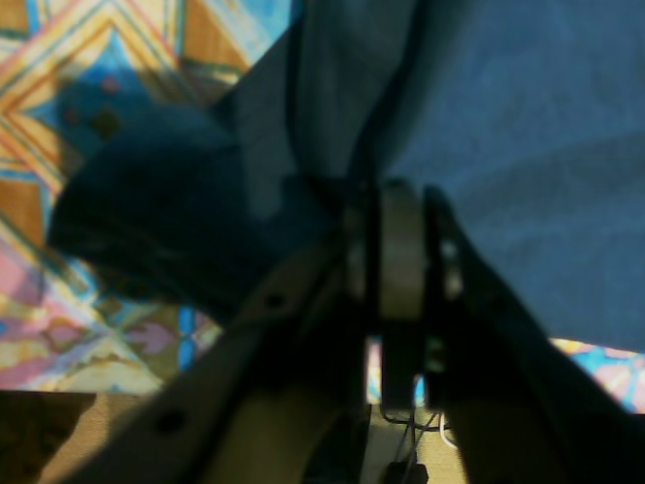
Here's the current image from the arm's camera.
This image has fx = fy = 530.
Query: How far off is the spot at pixel [233, 193] from the spot at pixel [550, 288] (cm)? No need to be exact.
Result: 10 cm
Query: Judging from the image, how far is the spot at pixel [494, 165] from the spot at pixel [251, 66] (cm)? No need to be exact.
Result: 7 cm
Query: Let me know the depth of the spot at pixel [251, 66]. Report lengths in cm. No need to be exact.
Result: 14 cm
Query: the depth at the spot at pixel [550, 288] (cm)? No need to be exact.
Result: 16 cm
Query: Estimate how far the spot at pixel [623, 208] lies from the spot at pixel [462, 136] in the physical scene. Report lengths in cm. No need to be exact.
Result: 6 cm
Query: what depth is the spot at pixel [462, 136] at
Report lengths in cm. No need to be exact.
Result: 14 cm
Query: In this image, is the spot at pixel [494, 165] over 9 cm away from the camera? (Y/N)
Result: Y
